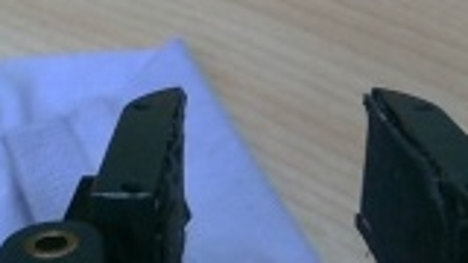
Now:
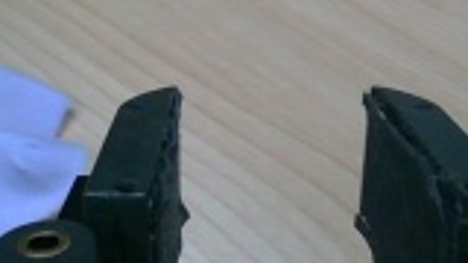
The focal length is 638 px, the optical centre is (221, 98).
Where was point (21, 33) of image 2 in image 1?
out of view
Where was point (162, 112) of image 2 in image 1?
on the gripper
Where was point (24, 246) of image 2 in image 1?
on the gripper
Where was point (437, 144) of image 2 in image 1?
on the gripper
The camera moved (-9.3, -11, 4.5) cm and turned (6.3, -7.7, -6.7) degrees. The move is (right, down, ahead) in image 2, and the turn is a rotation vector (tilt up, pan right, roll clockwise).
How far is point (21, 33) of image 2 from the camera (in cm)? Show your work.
Same point in image 1: out of view, so can't triangulate
Depth ≈ 29.3 cm
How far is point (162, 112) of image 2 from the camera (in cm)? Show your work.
Same point in image 1: it moves with the camera, so can't triangulate
Depth ≈ 9.4 cm
